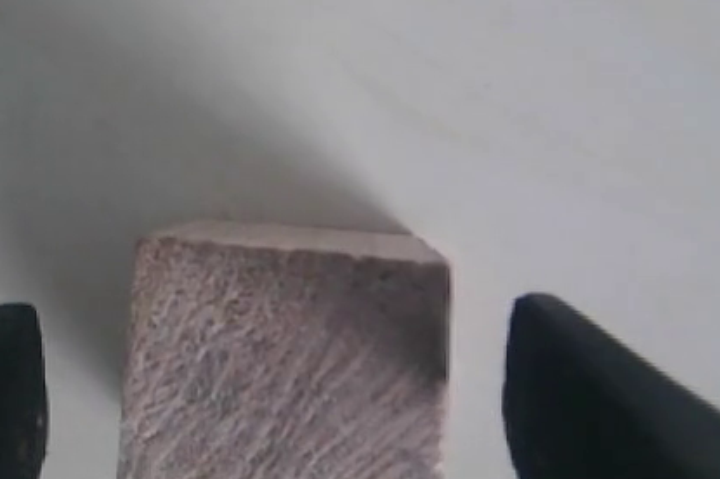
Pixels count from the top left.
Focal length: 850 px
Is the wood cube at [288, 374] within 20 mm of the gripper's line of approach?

yep

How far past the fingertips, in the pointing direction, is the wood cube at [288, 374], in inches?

0.3

